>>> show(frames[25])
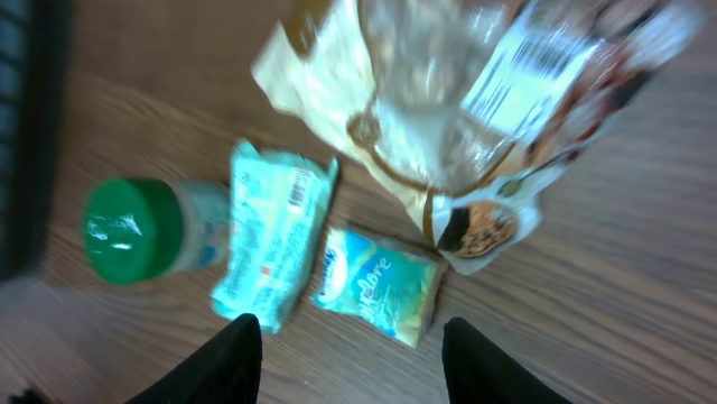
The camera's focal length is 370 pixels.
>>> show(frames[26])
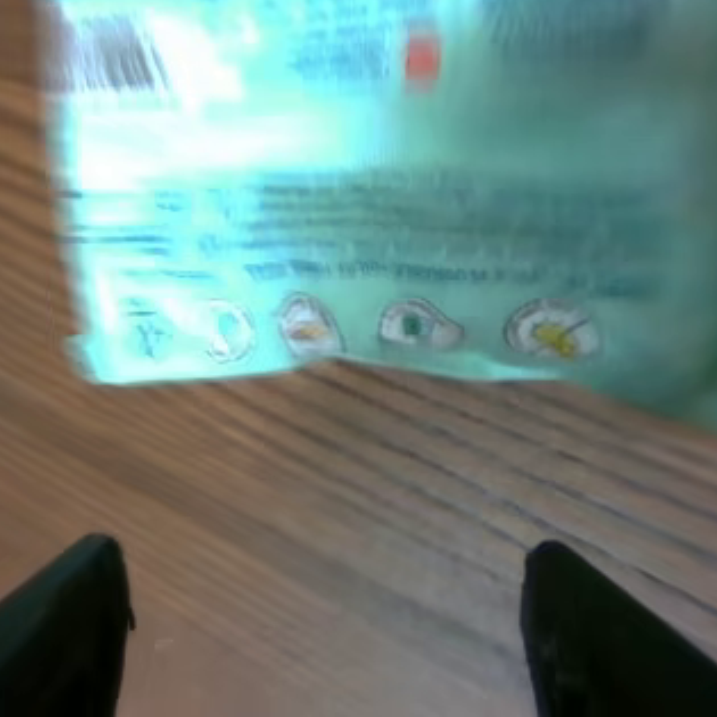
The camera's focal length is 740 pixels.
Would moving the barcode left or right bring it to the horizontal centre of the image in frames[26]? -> right
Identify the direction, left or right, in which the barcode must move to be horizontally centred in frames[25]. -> left
